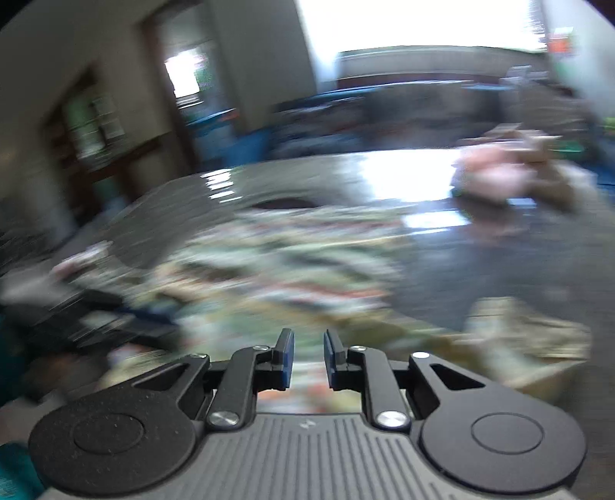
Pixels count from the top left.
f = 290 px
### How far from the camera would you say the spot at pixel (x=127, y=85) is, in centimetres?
~208.4 centimetres.

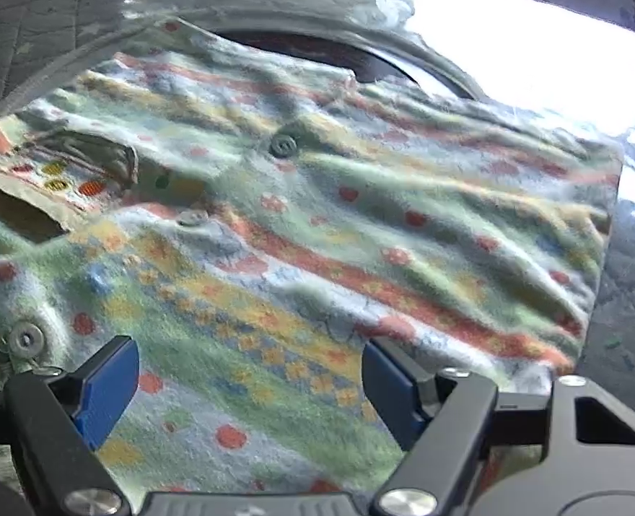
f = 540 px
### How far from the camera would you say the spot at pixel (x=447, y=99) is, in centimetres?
~31.9 centimetres.

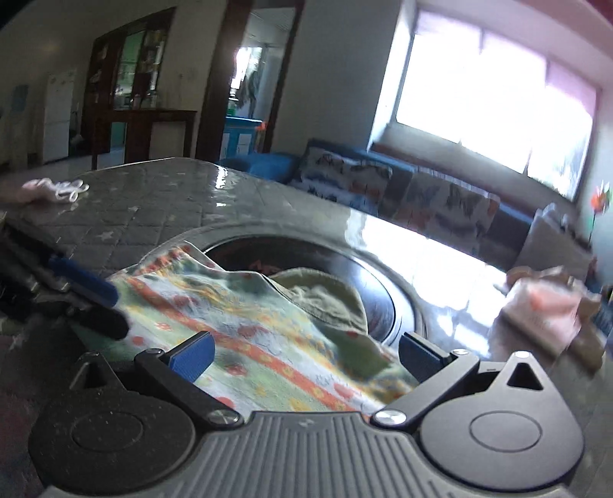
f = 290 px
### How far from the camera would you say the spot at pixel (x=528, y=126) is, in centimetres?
~180.5 centimetres.

